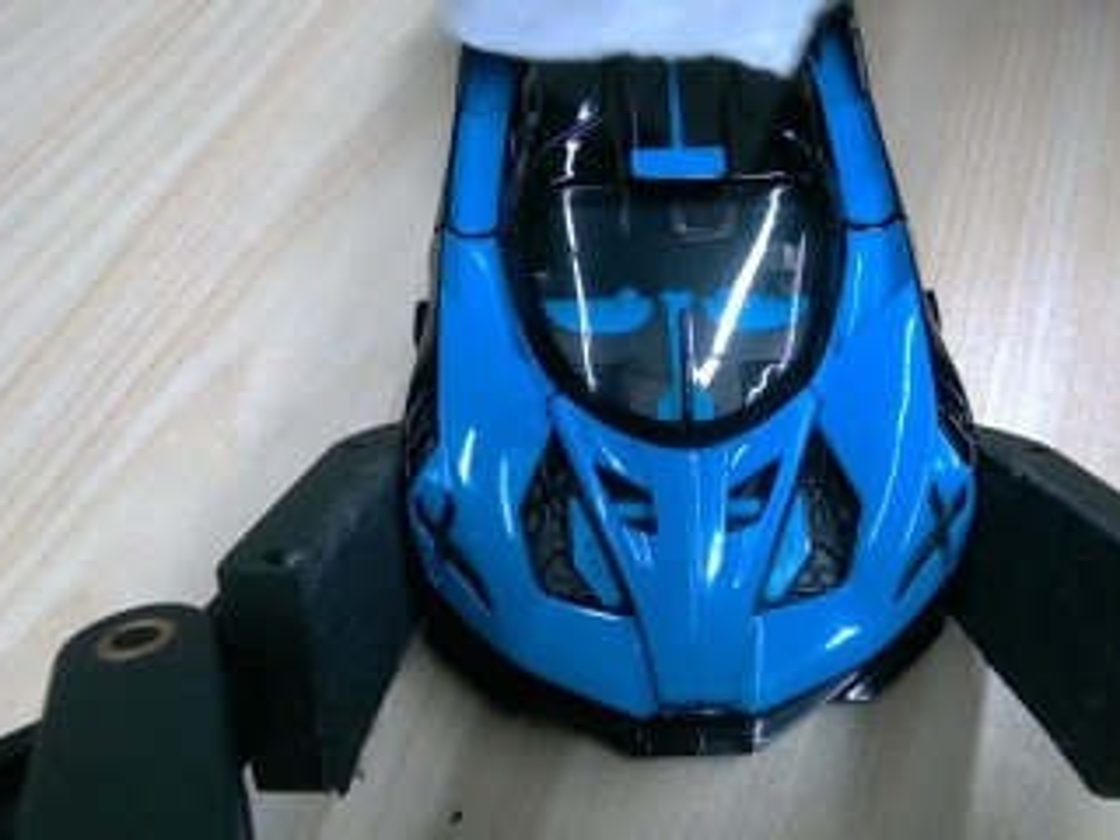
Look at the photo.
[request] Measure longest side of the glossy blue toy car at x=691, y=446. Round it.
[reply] around 3 in
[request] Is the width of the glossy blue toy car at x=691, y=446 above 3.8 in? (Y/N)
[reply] N
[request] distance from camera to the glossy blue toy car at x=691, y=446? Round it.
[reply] around 3 in
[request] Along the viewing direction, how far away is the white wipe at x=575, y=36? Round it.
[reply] around 4 in
